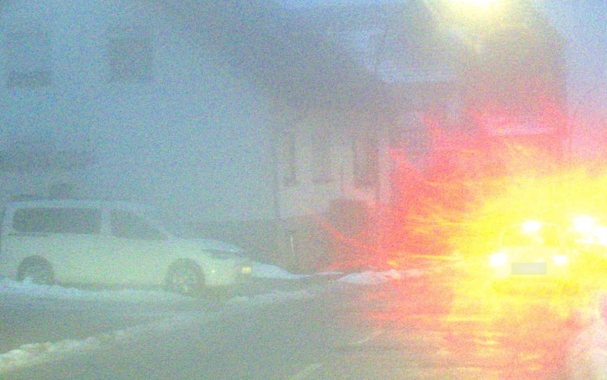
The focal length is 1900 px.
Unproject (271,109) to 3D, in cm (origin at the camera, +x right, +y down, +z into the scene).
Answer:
(-79, -195, 4666)

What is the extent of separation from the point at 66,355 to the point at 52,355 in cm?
30

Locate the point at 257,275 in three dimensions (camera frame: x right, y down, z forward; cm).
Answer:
(-86, 157, 3528)

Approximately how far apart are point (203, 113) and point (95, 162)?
3.87 meters

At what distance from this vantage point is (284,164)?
46.5 metres

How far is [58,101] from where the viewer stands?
4808 centimetres

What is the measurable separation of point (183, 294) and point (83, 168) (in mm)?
10921

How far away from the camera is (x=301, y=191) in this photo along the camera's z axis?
4742 cm

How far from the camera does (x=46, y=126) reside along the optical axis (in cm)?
4824

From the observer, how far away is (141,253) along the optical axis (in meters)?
35.1

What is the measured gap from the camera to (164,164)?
4737 centimetres

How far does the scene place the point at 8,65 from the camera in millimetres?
48623

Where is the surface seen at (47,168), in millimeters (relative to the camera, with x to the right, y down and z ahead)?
(-5492, -447, 40661)

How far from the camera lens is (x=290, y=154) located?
46.6 metres

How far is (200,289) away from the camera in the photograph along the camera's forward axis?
34693 millimetres
